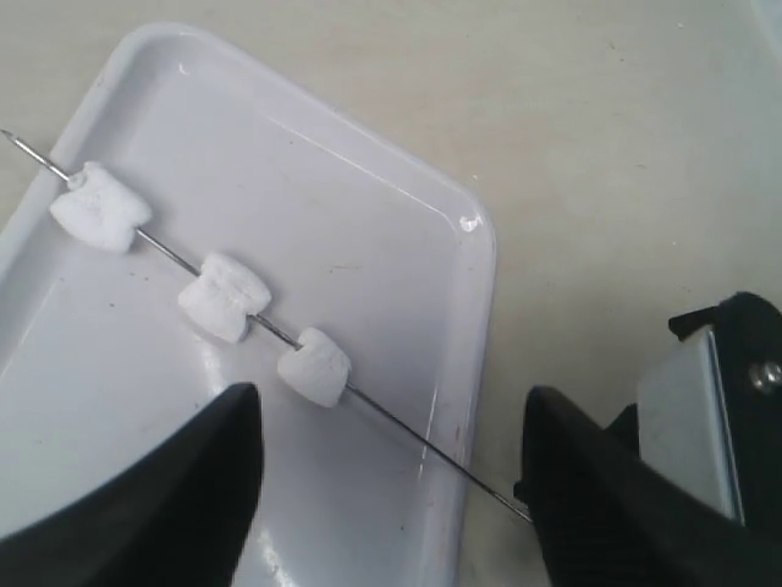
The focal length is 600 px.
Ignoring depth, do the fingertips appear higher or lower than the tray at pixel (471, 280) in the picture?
lower
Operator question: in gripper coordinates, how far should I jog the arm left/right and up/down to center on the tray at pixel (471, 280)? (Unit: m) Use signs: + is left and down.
-0.039, 0.040
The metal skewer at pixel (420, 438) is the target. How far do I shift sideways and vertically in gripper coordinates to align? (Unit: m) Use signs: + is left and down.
-0.012, 0.086
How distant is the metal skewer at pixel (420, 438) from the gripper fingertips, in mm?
143
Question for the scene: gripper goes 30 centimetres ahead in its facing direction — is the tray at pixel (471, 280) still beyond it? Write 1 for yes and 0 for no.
0
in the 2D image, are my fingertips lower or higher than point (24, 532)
higher
